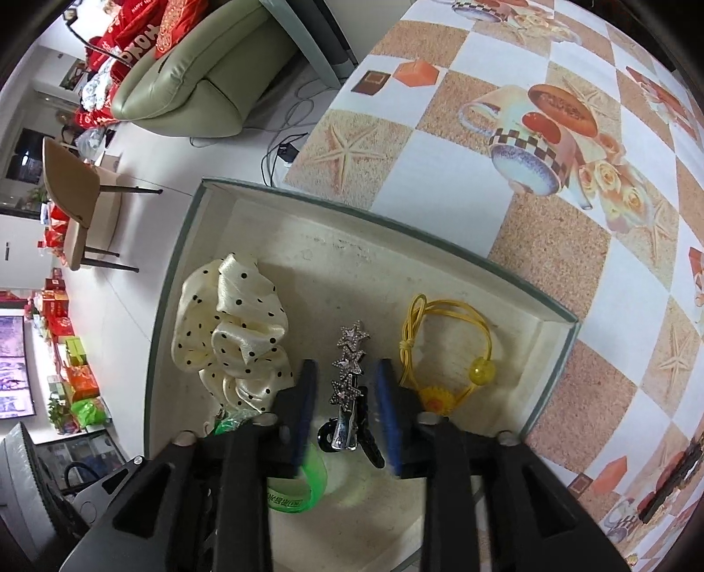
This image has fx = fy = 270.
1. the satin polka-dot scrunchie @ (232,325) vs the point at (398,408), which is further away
satin polka-dot scrunchie @ (232,325)
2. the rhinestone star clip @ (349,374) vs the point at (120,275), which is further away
point at (120,275)
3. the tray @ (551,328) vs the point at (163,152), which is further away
point at (163,152)
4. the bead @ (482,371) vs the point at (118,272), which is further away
point at (118,272)
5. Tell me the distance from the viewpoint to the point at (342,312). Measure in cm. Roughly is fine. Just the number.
14
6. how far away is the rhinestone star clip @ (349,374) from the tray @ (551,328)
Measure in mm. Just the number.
98
